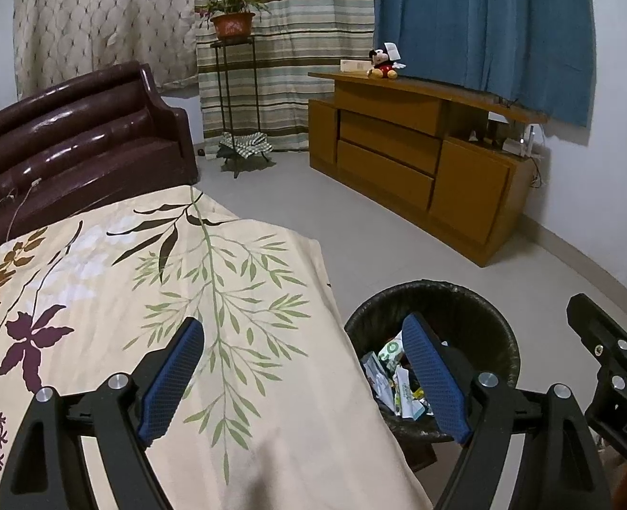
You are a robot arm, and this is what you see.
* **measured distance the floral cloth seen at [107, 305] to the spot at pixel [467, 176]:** 122 cm.
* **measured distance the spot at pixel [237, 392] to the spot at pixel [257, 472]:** 6 cm.
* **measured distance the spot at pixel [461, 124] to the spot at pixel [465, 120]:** 4 cm.
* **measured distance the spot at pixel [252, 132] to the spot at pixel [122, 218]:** 187 cm.
